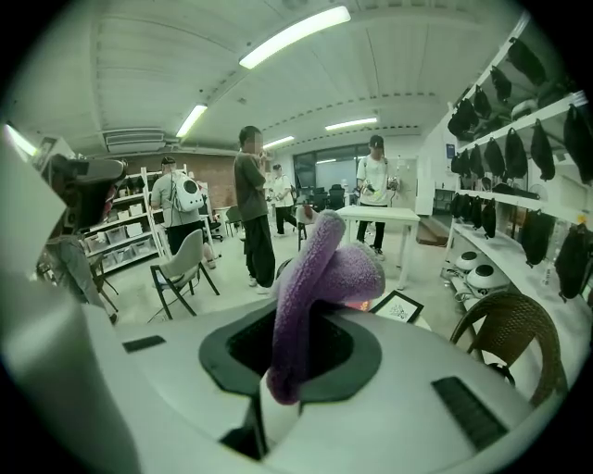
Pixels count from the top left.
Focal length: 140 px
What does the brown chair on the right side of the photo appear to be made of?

The chair appears to be made of woven wicker or rattan.

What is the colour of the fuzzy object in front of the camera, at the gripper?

Purple

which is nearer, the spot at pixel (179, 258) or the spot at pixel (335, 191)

the spot at pixel (179, 258)

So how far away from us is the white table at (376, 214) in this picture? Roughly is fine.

1.2 metres

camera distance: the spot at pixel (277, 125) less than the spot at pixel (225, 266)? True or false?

false

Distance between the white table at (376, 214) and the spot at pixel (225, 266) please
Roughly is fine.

2.2 metres

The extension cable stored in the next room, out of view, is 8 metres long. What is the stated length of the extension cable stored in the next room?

8 metres

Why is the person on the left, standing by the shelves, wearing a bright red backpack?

The backpack worn by that person is not bright red; it is mostly white.

